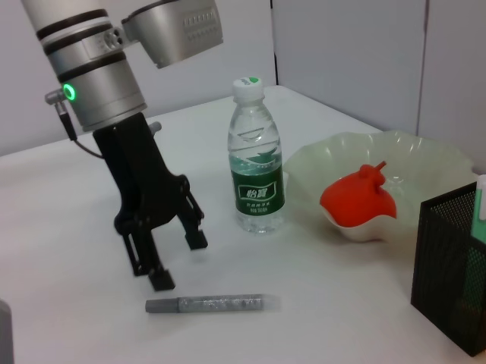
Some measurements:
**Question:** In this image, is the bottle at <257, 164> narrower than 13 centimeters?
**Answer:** yes

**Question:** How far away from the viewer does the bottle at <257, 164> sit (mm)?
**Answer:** Approximately 494 millimeters.

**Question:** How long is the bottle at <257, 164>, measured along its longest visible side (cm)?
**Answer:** 18.0 centimeters.

